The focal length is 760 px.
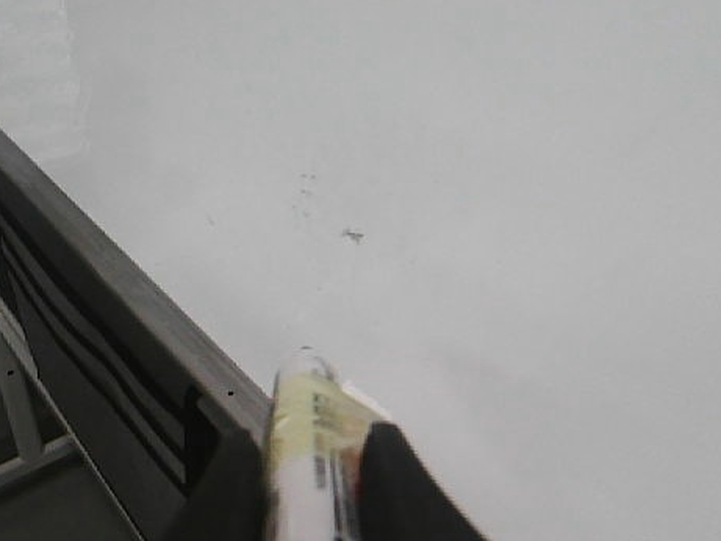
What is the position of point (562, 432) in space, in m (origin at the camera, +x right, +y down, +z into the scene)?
(0.069, 0.056, 0.270)

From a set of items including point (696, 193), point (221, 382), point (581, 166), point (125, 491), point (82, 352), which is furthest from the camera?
point (125, 491)

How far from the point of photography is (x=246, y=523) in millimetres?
86

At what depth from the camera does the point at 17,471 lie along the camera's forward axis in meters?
1.199

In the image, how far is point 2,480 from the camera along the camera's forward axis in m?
1.190

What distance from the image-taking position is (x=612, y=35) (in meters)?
0.310

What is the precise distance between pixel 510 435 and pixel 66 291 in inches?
18.08

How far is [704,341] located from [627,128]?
85mm

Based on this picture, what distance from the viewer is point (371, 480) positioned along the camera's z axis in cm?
9.6

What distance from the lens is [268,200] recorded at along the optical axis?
1.225ft

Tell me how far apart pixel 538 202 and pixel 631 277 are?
4.7cm

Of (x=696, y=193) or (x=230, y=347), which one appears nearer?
(x=696, y=193)

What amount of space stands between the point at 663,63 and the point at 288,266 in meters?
0.173

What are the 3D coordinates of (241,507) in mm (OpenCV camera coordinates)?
(-14, 27, 88)

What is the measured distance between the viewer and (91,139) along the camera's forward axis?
0.465 meters

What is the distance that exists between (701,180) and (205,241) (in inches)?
8.89

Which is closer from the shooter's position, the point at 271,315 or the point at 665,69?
the point at 665,69

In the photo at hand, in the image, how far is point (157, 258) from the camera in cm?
39.9

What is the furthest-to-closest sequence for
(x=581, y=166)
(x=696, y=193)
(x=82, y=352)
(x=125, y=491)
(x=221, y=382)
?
1. (x=125, y=491)
2. (x=82, y=352)
3. (x=221, y=382)
4. (x=581, y=166)
5. (x=696, y=193)

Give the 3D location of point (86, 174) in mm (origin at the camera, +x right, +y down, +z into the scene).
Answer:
(-166, -58, 456)

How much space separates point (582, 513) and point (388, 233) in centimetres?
13.5

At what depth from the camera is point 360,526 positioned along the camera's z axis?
9.7 centimetres
